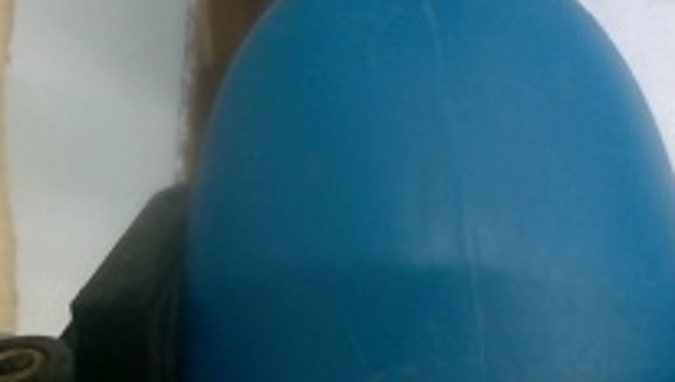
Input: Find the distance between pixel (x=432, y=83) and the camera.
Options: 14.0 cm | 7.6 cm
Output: 7.6 cm
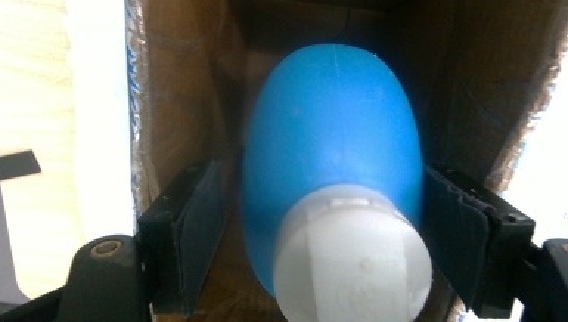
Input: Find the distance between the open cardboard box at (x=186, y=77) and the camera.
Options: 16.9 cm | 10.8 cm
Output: 10.8 cm
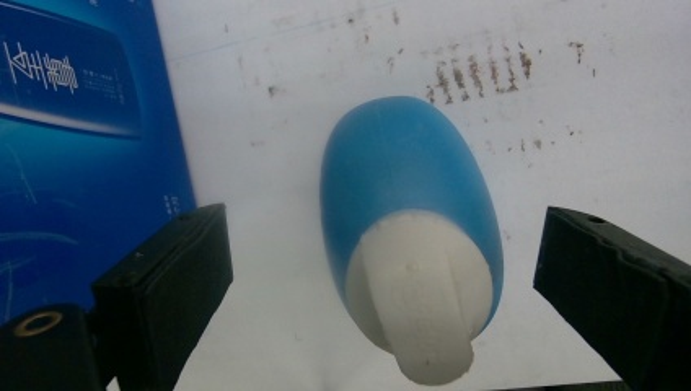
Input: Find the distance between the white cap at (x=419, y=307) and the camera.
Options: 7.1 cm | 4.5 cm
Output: 7.1 cm
